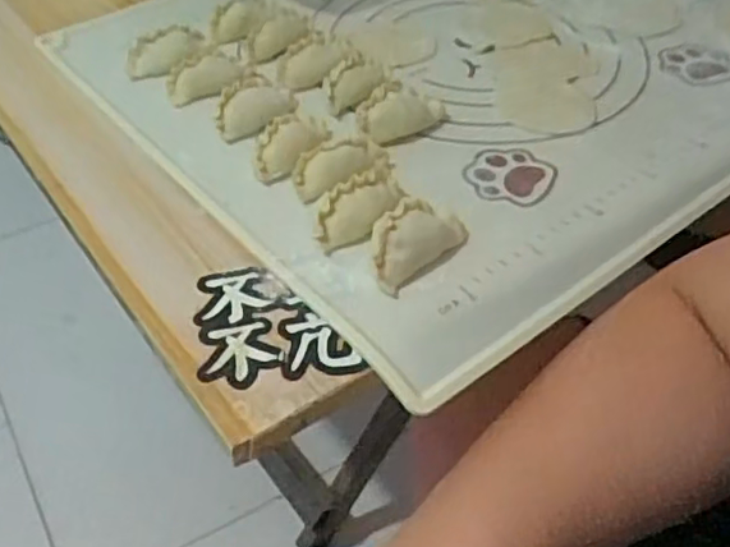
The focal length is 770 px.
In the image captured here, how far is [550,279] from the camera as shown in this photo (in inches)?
15.29

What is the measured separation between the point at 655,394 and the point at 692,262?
7.6cm

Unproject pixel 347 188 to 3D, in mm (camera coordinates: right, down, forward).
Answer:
(-9, -44, 400)

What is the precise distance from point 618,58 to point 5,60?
414 mm

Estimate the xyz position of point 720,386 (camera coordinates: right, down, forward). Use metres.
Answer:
(0.154, 0.049, 0.350)

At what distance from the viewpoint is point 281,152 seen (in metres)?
0.434

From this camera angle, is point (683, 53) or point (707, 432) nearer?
point (707, 432)

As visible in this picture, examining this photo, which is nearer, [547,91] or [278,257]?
[278,257]

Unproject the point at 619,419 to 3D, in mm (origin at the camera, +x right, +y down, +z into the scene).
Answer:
(106, 61, 333)

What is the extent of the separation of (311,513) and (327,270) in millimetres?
473

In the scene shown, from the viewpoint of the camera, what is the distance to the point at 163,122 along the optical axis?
18.56 inches

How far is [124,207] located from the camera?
0.416 m

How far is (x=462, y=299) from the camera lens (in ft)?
1.218

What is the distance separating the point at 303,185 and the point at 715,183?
23.0 cm

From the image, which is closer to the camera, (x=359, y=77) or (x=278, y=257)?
(x=278, y=257)

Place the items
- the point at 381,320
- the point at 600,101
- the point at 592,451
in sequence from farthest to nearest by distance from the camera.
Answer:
the point at 600,101 > the point at 381,320 > the point at 592,451

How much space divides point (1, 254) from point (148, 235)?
872 mm

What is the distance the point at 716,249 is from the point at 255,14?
336 mm

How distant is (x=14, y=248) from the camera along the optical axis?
1.148 m

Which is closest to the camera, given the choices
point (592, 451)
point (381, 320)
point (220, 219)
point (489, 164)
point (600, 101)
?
point (592, 451)

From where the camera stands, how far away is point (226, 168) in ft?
1.444

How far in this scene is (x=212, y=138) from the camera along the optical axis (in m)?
0.453

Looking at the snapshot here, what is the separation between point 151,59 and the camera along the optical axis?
50.7 cm
